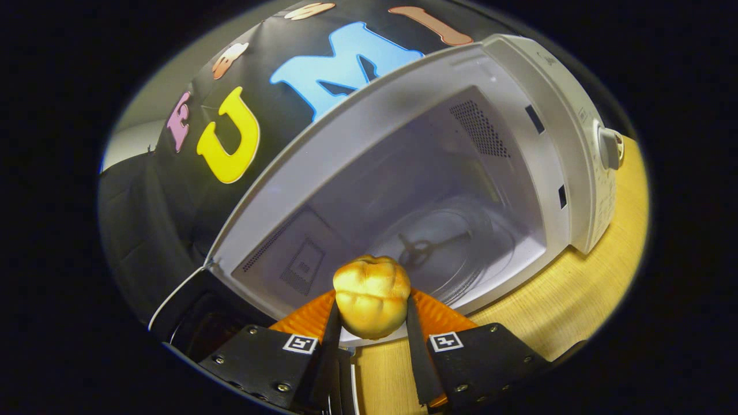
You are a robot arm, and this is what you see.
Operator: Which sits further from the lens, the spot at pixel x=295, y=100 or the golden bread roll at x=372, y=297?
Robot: the spot at pixel x=295, y=100
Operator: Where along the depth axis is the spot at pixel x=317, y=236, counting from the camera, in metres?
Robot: about 0.341 metres
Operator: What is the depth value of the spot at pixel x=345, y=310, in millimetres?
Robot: about 109 millimetres
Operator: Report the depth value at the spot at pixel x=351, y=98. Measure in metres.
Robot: about 0.080 metres
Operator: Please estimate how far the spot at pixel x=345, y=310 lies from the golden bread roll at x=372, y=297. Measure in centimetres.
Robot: about 2.1 centimetres
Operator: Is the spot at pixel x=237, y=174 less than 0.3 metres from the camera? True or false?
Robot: false
